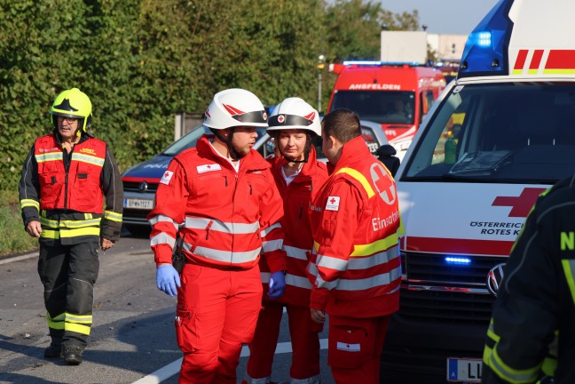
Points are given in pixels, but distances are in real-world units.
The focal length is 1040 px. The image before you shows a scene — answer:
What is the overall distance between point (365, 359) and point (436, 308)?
67 centimetres

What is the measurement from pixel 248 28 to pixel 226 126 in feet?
77.4

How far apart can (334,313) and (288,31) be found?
28419 mm

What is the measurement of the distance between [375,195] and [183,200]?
3.29 ft

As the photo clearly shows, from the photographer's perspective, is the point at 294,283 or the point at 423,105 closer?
the point at 294,283

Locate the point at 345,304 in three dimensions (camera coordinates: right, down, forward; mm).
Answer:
(285, 551, 5113)

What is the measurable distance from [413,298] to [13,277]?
6.26 meters

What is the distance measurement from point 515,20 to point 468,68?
0.44 metres

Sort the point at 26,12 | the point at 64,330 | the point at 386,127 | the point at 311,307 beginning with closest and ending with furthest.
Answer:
the point at 311,307
the point at 64,330
the point at 26,12
the point at 386,127

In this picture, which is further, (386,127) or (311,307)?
(386,127)

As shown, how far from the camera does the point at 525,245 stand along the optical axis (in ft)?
8.26

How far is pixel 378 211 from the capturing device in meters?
5.11

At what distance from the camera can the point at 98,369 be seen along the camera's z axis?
7070mm

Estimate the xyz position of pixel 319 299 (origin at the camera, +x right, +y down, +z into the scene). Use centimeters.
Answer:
(15, 52, 505)

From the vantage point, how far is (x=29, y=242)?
43.0 ft

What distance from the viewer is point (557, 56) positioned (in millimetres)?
6793

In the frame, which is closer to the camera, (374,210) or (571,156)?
(374,210)

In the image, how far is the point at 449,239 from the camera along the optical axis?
552cm

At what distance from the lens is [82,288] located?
728 cm

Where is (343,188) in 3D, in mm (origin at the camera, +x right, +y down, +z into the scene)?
(273, -19, 5039)

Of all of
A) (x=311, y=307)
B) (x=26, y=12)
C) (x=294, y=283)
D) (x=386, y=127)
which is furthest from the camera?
(x=386, y=127)

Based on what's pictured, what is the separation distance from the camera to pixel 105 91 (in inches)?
747

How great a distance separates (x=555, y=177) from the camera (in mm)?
6141
